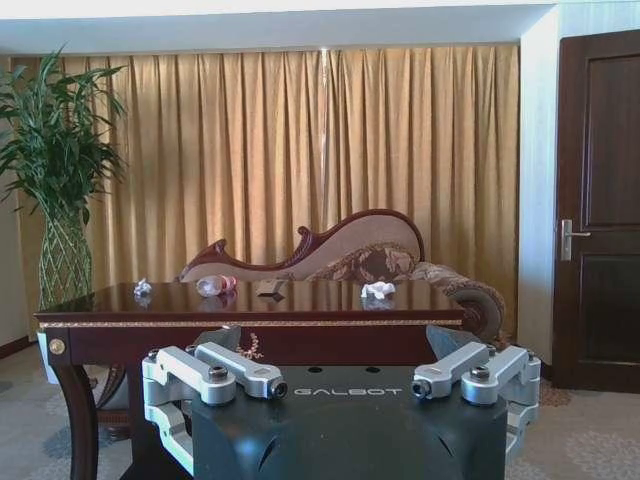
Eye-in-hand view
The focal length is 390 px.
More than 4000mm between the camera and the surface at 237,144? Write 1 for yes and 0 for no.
0
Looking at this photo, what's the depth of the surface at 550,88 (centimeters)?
234.5cm.
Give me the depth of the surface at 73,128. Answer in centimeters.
254.1cm.
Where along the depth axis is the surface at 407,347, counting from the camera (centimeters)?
105.1cm.
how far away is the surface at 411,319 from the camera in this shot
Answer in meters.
1.049m.
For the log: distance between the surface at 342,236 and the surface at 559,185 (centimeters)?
132.5cm.
